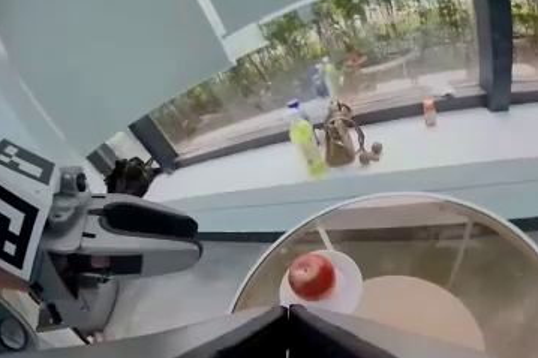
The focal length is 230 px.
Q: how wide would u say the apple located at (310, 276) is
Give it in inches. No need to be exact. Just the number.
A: 3
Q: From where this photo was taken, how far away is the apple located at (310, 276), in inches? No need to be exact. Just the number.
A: 14
